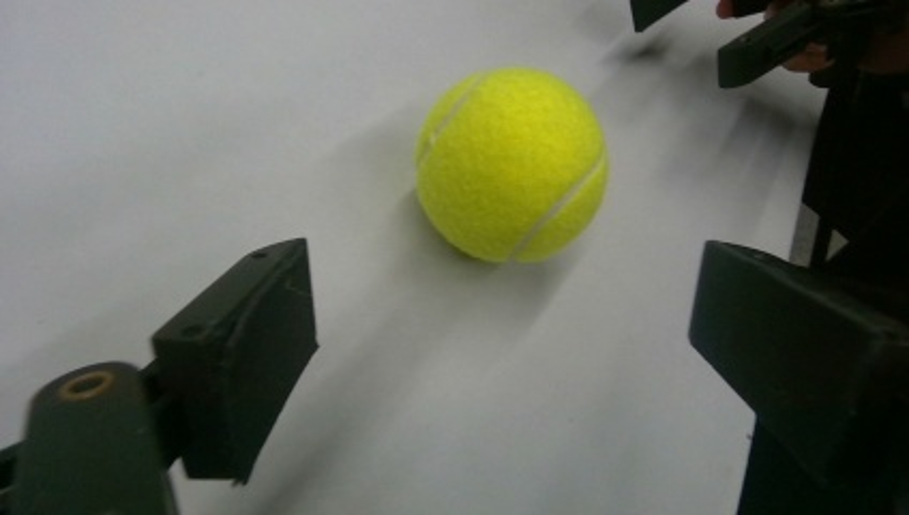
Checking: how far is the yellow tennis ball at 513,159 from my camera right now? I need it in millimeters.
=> roughly 132 mm
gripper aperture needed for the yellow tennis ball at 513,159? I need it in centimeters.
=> roughly 6.1 cm
